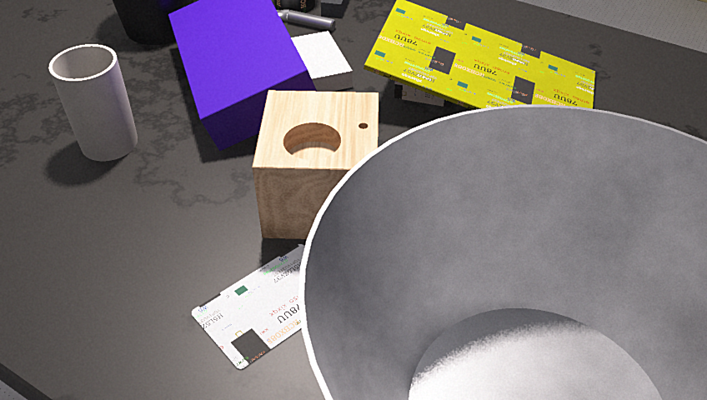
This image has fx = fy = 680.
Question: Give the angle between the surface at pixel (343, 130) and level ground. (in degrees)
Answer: 1

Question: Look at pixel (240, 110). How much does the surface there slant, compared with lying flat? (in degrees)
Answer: 90

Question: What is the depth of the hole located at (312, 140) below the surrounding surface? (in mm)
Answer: 16

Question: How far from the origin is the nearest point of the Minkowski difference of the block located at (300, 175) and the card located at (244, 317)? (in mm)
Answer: 5

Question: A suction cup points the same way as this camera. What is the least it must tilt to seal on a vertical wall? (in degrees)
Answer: 45

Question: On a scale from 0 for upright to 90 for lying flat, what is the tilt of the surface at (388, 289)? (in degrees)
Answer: 27

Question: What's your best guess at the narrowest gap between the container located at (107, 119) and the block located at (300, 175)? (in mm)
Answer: 110

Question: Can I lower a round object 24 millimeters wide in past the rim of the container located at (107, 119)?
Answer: yes

